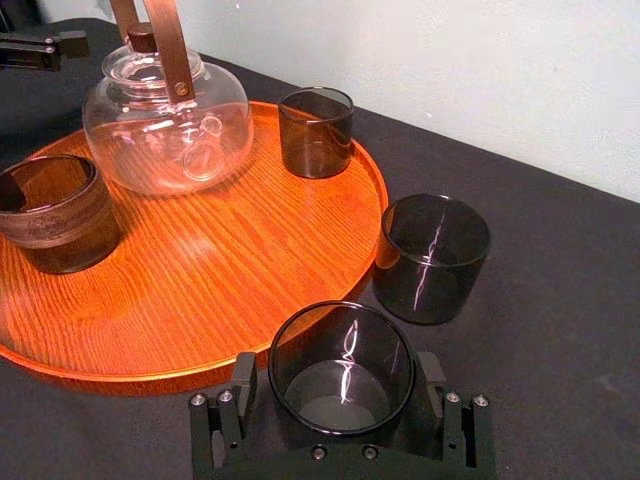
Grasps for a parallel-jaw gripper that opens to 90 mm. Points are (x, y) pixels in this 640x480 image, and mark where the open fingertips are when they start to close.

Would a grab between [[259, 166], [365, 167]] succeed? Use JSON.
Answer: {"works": false, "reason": "misses"}

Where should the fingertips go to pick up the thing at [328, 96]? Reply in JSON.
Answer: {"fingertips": [[268, 133], [362, 134]]}

